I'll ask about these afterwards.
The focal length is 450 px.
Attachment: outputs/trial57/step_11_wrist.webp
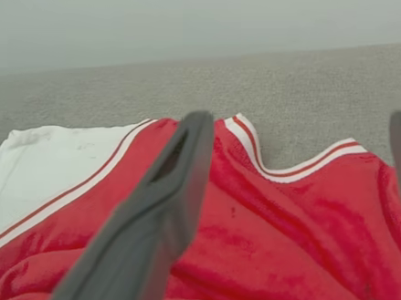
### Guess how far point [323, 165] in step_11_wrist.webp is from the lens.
Looks like 28.7 centimetres.

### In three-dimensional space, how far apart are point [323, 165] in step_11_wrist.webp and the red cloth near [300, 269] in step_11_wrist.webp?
Approximately 8.6 centimetres.

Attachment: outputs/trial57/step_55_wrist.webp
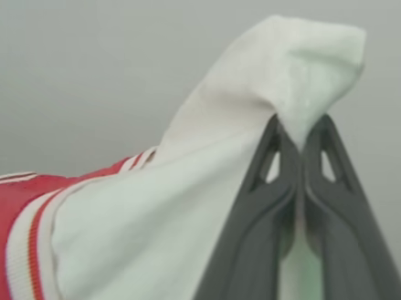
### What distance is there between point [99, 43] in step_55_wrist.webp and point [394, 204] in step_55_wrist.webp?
My estimate is 34.3 centimetres.

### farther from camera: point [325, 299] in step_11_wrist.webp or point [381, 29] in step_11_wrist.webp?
Point [381, 29] in step_11_wrist.webp, I'd say.

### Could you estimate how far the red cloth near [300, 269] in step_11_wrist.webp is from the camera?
I'd say 22.3 centimetres.

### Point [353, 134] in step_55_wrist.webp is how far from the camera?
Estimated at 42.8 centimetres.

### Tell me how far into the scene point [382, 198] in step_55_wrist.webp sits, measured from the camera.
46.0 centimetres from the camera.

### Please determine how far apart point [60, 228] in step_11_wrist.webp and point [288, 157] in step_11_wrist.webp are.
15.6 centimetres or so.

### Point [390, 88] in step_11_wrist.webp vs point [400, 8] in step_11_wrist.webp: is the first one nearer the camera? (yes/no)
yes

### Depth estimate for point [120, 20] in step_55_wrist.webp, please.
Depth: 41.7 centimetres.

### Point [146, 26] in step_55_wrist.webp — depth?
Looks like 41.5 centimetres.

